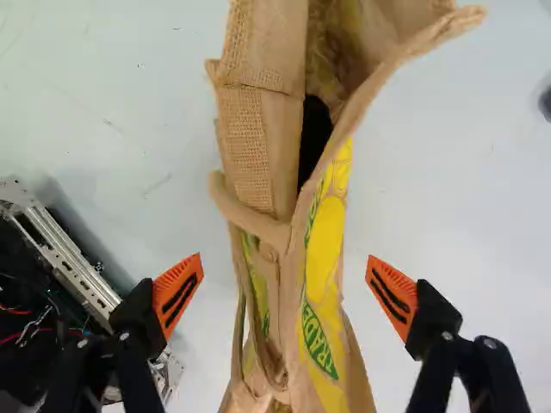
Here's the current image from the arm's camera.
**Find the distance between pixel (x=392, y=121) and the camera. I need it in metres. Number only.**
0.359

**Find the distance between pixel (x=367, y=332) and the camera. I need it in metres. Number only.**
0.545

**Find the distance between pixel (x=157, y=16) and the camera. I need it in metres. Number only.**
0.307

**Find the distance between pixel (x=188, y=380) and the camera. I need it in metres. Number only.**
0.628

**Find the distance between pixel (x=353, y=247) and the camera. I need it in metres. Number only.**
0.452

**Find the distance between pixel (x=504, y=27) and the camera. I need it in metres. Number only.**
0.303

**Please estimate how far pixel (x=157, y=16) lies from pixel (x=188, y=380). I need it in metres. Number only.**
0.880

**Quick one: depth of pixel (x=48, y=134) in metres? Number only.**
0.378

